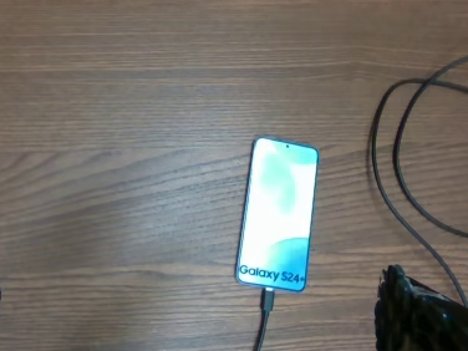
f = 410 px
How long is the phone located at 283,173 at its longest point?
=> about 15.7 centimetres
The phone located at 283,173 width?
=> about 7.6 centimetres
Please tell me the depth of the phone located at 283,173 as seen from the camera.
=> about 44.6 centimetres
